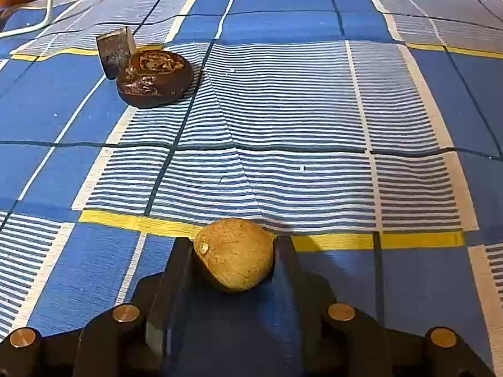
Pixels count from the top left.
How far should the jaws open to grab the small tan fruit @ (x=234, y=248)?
approximately 2.3 centimetres

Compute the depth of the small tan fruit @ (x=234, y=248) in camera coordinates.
approximately 10.6 centimetres

